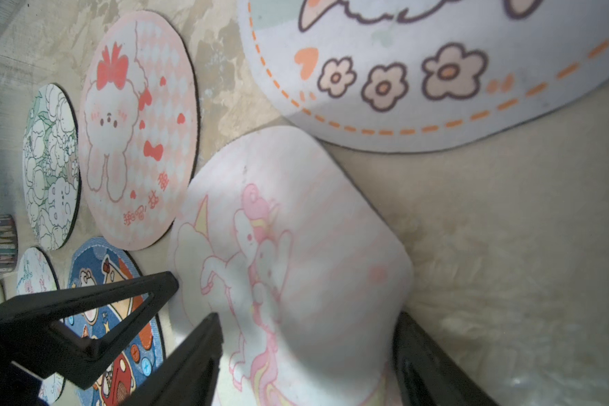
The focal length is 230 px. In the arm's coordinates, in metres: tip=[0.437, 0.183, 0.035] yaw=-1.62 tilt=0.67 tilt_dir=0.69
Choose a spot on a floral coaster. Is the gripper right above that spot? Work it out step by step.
Floral coaster: at (51, 174)
Spot straight below the gripper: (313, 325)
Error right in the picture ≈ -0.350 m
Error up in the picture ≈ 0.077 m
Picture right, in the arm's axes = (cos(yaw), sin(yaw)) = (cos(-1.62), sin(-1.62)) = (-0.049, -0.999)
Picture up, in the arm's axes = (-sin(yaw), cos(yaw)) = (0.999, -0.049)
Move = error right · picture right + error up · picture up = -0.350 · (-0.049, -0.999) + 0.077 · (0.999, -0.049) = (0.094, 0.346) m
New position = tip + move = (0.437, 0.183) + (0.094, 0.346) = (0.531, 0.529) m
Length of the move = √(0.094² + 0.346²) = 0.359 m
Lined up (within 0.02 m)? 0.359 ≥ 0.02, so no
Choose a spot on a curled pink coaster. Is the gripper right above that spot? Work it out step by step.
Curled pink coaster: at (287, 257)
Spot straight below the gripper: (313, 325)
Error right in the picture ≈ -0.015 m
Error up in the picture ≈ 0.024 m
Picture right, in the arm's axes = (cos(yaw), sin(yaw)) = (cos(-1.62), sin(-1.62)) = (-0.049, -0.999)
Picture up, in the arm's axes = (-sin(yaw), cos(yaw)) = (0.999, -0.049)
Move = error right · picture right + error up · picture up = -0.015 · (-0.049, -0.999) + 0.024 · (0.999, -0.049) = (0.025, 0.014) m
New position = tip + move = (0.437, 0.183) + (0.025, 0.014) = (0.462, 0.197) m
Length of the move = √(0.025² + 0.014²) = 0.029 m
Lined up (within 0.02 m)? 0.029 ≥ 0.02, so no
